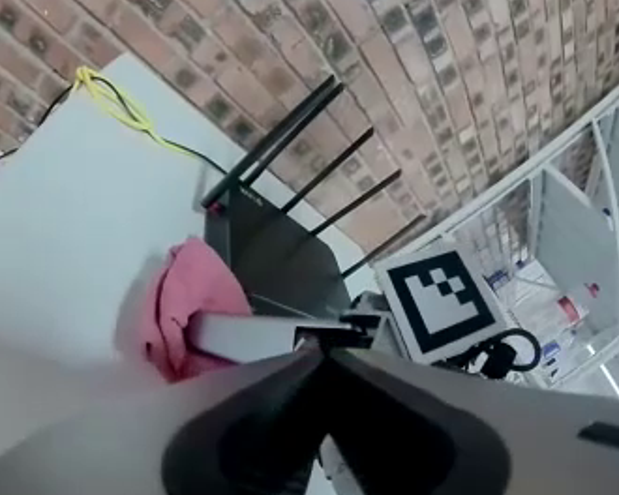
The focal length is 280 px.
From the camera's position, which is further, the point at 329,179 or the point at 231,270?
the point at 329,179

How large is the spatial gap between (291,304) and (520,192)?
1.137 meters

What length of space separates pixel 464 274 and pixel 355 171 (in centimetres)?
56.9

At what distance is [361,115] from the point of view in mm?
569

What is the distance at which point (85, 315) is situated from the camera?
168mm

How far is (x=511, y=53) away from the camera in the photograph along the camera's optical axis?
0.504 metres

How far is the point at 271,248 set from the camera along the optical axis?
0.343 m

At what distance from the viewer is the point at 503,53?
503mm

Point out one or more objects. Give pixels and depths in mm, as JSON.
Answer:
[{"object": "bunched pink cloth", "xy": [182, 300], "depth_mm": 180}]

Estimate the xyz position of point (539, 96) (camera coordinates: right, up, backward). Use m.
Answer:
(0.695, 0.435, -0.625)

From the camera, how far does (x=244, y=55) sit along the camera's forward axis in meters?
0.423

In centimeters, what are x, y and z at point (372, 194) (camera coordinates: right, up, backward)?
(11.0, 9.2, -47.9)

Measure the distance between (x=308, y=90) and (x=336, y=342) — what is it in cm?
49.7

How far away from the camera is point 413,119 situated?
60.5 centimetres

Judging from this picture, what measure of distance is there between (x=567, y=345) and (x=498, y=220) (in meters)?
0.616

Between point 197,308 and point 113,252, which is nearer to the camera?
point 197,308

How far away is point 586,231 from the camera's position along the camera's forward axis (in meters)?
0.738

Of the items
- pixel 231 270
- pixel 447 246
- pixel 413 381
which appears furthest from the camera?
pixel 231 270
